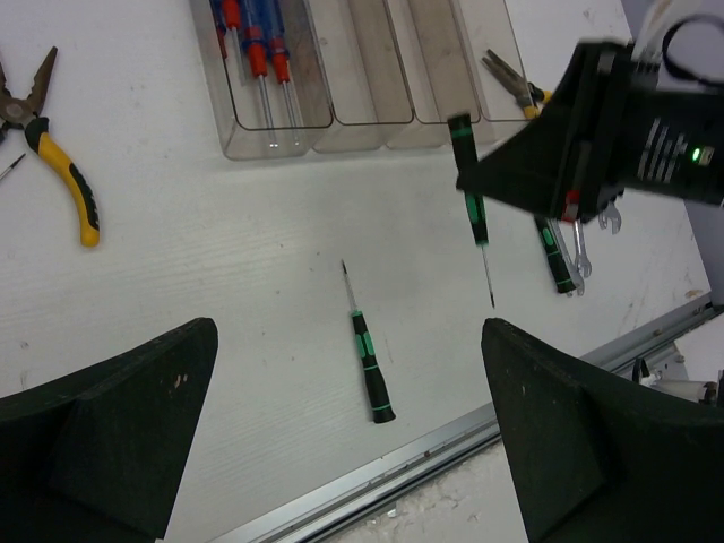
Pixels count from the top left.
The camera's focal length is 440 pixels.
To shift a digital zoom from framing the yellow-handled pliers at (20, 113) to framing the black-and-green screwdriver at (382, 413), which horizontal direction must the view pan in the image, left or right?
right
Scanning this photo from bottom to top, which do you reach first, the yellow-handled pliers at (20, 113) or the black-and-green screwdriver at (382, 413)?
the black-and-green screwdriver
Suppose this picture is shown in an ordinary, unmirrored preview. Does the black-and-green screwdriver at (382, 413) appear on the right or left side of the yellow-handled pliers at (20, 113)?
right
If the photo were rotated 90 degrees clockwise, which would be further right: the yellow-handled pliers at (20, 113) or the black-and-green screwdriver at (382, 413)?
the yellow-handled pliers
